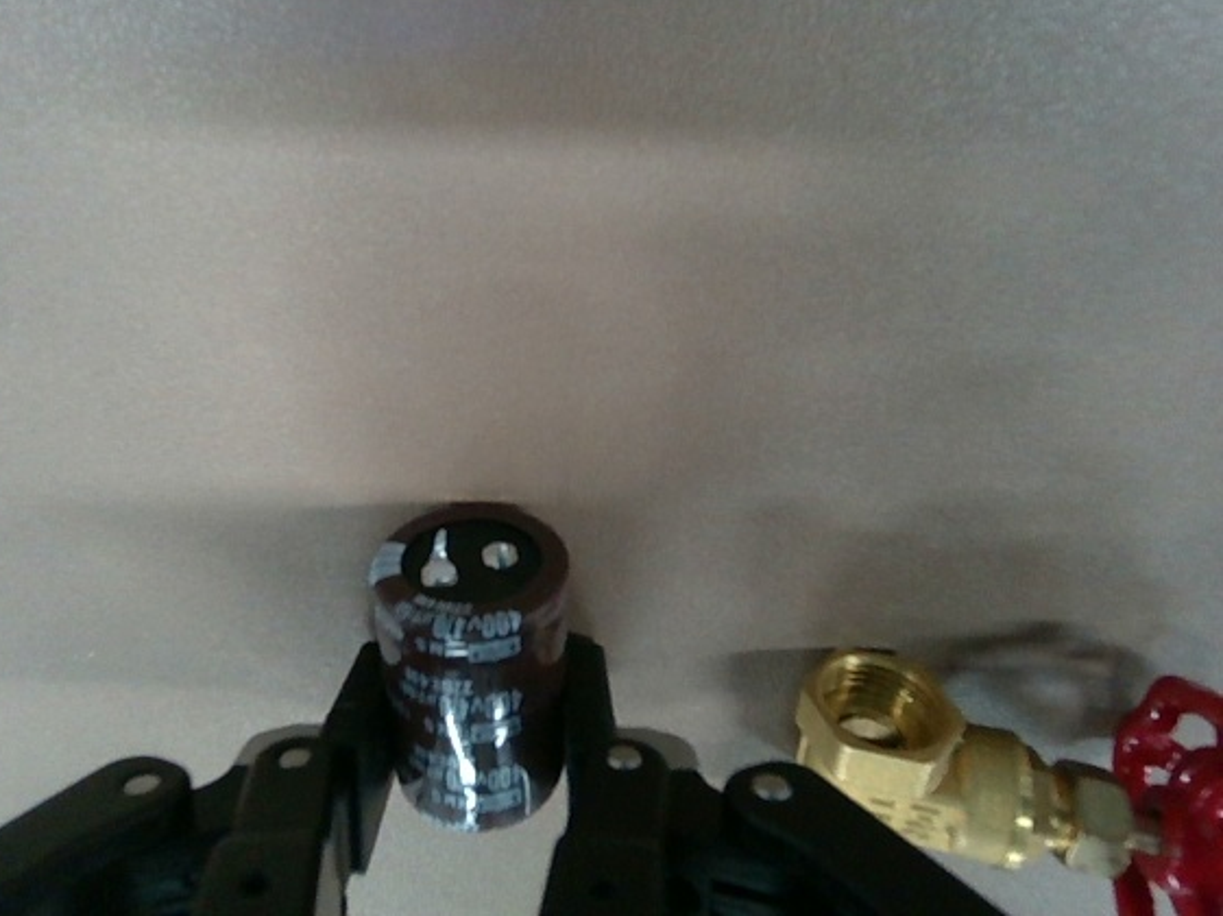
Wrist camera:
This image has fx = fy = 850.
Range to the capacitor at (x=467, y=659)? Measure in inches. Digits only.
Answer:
4.8
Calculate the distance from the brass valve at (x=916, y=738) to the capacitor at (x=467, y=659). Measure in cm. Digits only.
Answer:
7.9
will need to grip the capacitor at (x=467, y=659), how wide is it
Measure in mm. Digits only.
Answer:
28
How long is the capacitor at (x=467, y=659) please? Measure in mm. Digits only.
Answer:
52
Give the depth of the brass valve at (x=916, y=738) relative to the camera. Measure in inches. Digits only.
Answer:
5.6
